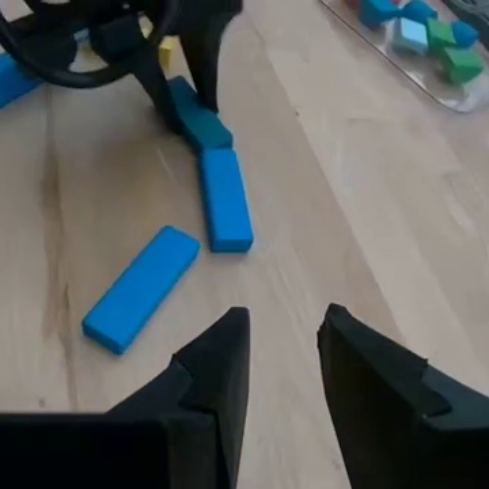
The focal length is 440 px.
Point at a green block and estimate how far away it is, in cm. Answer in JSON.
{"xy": [462, 61], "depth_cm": 44.2}
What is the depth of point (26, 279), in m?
0.234
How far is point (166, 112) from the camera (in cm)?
30.3
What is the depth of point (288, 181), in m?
0.321
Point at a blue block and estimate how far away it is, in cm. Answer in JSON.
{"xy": [114, 321], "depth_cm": 21.8}
